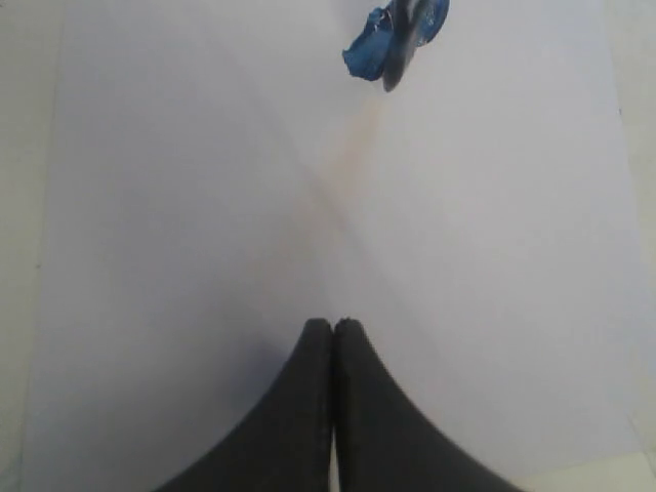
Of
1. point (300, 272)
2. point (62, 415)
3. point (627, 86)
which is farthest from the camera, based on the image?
point (627, 86)

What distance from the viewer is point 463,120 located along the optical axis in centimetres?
18.6

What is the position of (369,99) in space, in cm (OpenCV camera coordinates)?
(1.4, -4.1, 16.9)

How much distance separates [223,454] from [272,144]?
0.318 ft

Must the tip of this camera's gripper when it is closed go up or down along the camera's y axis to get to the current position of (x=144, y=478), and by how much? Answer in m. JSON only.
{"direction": "down", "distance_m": 0.024}

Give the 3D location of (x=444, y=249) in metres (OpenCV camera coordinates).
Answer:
(0.039, 0.009, 0.167)

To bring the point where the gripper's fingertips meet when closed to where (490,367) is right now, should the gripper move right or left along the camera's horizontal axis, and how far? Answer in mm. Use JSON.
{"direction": "right", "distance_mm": 51}

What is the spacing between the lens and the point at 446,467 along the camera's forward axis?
2.52 inches

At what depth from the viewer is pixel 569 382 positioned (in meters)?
0.178

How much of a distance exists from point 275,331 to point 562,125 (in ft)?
0.505

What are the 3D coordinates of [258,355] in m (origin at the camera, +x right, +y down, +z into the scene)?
(-0.017, 0.034, 0.130)

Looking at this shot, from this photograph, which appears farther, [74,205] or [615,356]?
[615,356]

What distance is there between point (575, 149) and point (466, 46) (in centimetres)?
6.4

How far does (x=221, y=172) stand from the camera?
13.8 centimetres

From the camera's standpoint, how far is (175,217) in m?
0.128

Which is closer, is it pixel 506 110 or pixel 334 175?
pixel 334 175

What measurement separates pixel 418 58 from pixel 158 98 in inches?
3.79

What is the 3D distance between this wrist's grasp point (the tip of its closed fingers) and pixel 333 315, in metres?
0.024

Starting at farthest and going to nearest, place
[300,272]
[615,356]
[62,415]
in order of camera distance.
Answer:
[615,356], [300,272], [62,415]

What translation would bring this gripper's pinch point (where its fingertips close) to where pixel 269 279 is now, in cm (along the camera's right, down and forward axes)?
(-1.7, -1.7, 1.6)

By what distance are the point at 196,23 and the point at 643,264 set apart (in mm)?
196

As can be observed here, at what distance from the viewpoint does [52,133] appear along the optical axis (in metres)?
0.121

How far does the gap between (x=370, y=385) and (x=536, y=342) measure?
111 millimetres

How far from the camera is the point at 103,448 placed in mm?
108

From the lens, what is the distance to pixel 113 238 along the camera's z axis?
0.120m

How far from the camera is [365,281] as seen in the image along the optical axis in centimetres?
15.0

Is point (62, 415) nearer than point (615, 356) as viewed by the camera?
Yes
